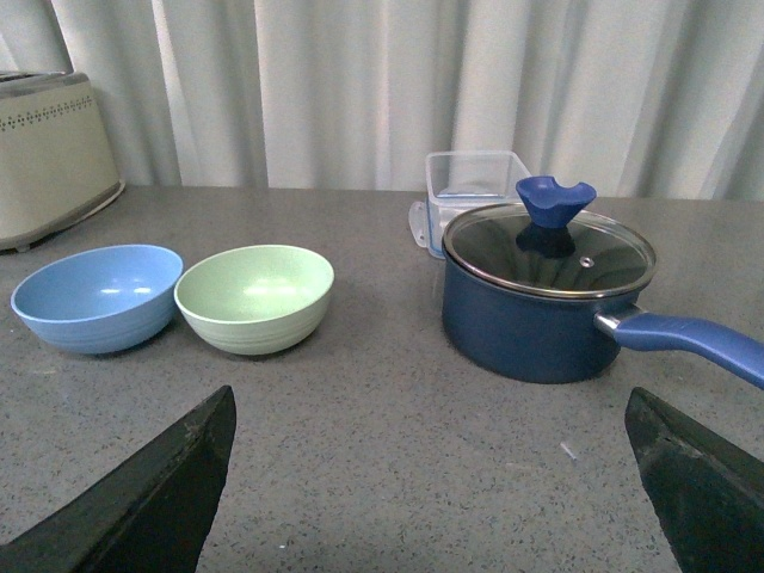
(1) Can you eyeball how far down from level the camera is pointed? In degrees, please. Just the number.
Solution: 30
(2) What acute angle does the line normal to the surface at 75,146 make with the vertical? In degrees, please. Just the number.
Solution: 90
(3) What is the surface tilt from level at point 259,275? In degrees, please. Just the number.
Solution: 63
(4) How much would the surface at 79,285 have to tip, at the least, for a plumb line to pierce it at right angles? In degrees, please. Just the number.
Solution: 55
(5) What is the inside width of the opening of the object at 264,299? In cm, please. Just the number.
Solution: 12.9
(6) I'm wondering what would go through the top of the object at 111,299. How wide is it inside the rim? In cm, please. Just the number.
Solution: 13.1
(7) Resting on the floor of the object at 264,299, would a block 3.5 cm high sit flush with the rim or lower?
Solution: Yes.
